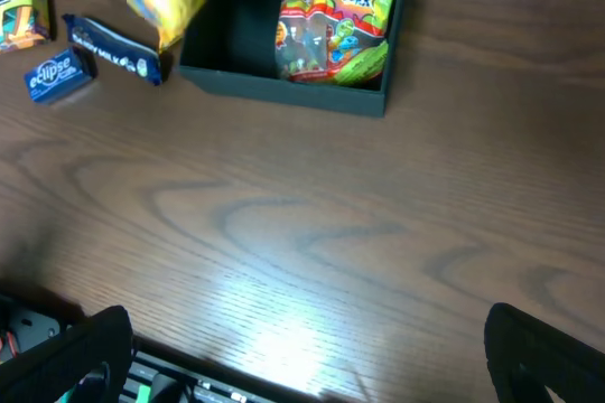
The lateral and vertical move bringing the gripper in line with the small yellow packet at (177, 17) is 14cm left and 9cm up.
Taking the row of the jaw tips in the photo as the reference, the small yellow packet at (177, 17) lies above it.
